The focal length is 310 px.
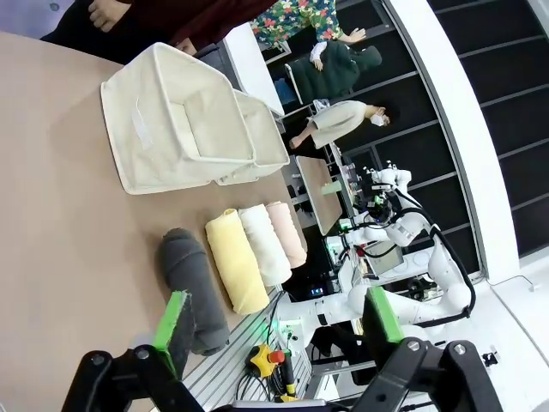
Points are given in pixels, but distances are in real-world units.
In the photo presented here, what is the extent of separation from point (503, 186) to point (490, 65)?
1.683 m

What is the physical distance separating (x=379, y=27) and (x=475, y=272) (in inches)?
155.00

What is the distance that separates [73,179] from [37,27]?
1.413 meters

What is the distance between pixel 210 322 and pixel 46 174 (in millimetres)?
327

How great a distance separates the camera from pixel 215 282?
0.623 meters

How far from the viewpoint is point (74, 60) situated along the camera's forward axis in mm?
415

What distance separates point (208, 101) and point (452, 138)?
164.58 inches

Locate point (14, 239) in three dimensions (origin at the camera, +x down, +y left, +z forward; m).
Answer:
(0.033, 0.298, 0.267)

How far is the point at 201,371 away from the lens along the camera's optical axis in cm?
67.6

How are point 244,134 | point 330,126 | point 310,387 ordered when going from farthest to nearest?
point 330,126
point 310,387
point 244,134

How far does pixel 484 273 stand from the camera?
3860mm

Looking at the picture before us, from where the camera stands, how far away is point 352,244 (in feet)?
7.324

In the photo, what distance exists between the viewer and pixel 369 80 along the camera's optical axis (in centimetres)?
401.9

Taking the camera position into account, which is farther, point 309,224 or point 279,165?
point 309,224

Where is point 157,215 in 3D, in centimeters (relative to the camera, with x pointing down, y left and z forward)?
(0.9, 20.7, 52.6)

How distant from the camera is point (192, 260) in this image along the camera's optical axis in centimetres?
47.1

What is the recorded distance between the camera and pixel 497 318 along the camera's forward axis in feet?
9.123

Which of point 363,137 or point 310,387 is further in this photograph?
point 363,137

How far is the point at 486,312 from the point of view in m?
3.026

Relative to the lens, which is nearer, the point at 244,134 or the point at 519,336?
the point at 244,134

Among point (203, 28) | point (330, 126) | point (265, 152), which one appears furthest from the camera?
point (330, 126)

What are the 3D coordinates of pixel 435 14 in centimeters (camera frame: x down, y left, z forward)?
(-271.1, -222.3, 326.9)

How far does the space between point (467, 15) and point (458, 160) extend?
213.6 centimetres
